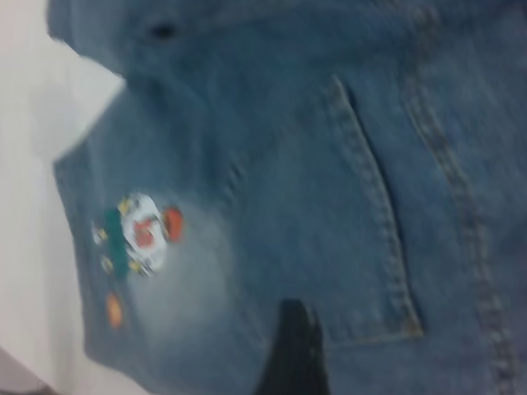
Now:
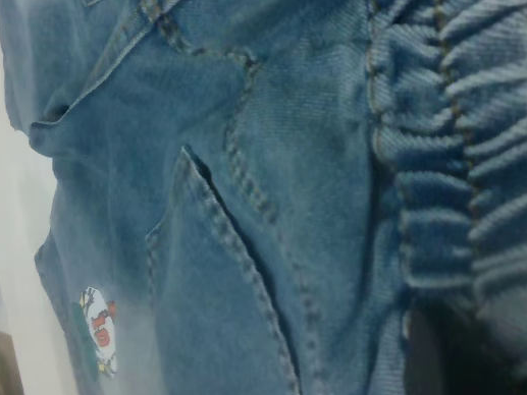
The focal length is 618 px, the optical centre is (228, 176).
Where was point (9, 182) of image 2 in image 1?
[15, 90]
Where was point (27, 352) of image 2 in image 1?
out of view
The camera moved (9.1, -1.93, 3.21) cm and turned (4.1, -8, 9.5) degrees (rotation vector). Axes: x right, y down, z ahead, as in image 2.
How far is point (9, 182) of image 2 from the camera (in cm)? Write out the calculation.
Same point in image 1: (15, 90)
Lens distortion: small
Without the rotation = (15, 90) rotated by (-4.1, 8, -9.5) degrees = (101, 165)
Shift in x = 101 - 9 = 92 px
Pixels from centre = 101 - 228 = -127 px
Depth = (focal length * move right - pixels from centre * move ahead) / shift = (618 * 9.1 - (-127) * 3.21) / 92 = (5623.8 - (-407.67)) / 92 = 6031.47 / 92 = 65.6 cm
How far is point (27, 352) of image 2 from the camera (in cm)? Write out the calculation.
Same point in image 1: out of view, so can't triangulate
Depth ~ 77.9 cm
